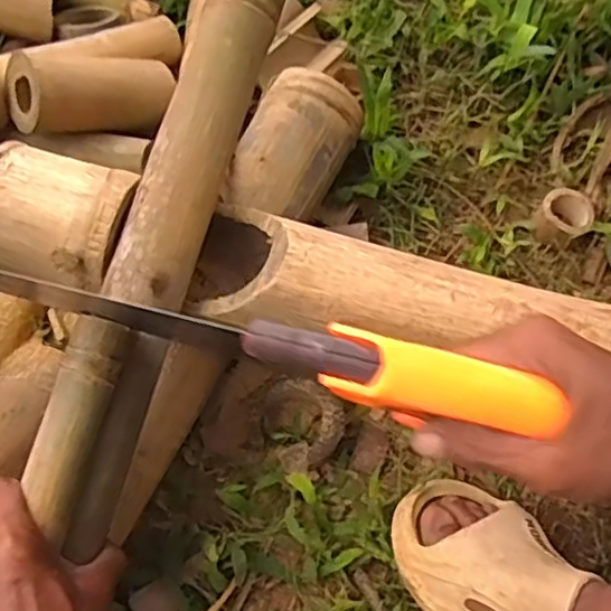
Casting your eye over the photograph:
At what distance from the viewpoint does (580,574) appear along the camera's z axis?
467 mm

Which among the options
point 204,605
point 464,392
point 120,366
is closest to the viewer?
point 464,392

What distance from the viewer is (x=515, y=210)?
2.182ft

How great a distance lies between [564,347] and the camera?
298mm

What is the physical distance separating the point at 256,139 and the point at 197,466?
275 mm

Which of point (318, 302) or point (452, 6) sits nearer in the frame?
point (318, 302)

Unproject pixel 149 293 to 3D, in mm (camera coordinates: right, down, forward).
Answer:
(-99, -7, 445)

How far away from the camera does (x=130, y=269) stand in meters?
0.45

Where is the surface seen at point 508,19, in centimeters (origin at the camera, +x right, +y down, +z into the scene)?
(20.3, -28.4, 71.0)

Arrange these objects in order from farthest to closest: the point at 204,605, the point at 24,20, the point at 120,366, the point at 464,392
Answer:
the point at 24,20 → the point at 204,605 → the point at 120,366 → the point at 464,392

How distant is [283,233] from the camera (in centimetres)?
47.9

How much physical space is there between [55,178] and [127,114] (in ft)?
0.44

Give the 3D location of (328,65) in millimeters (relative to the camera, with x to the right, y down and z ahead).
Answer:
(23, -234, 696)

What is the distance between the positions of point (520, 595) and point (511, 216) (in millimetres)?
348

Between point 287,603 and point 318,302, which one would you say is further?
point 287,603

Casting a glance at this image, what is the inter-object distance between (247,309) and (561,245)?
329 mm

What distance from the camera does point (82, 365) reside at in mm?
415

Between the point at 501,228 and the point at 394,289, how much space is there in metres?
0.23

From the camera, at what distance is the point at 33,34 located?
632 mm

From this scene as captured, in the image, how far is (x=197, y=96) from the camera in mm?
472

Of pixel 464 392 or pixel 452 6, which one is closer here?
pixel 464 392

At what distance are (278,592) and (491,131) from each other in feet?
1.55

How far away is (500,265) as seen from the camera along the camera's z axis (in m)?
0.64
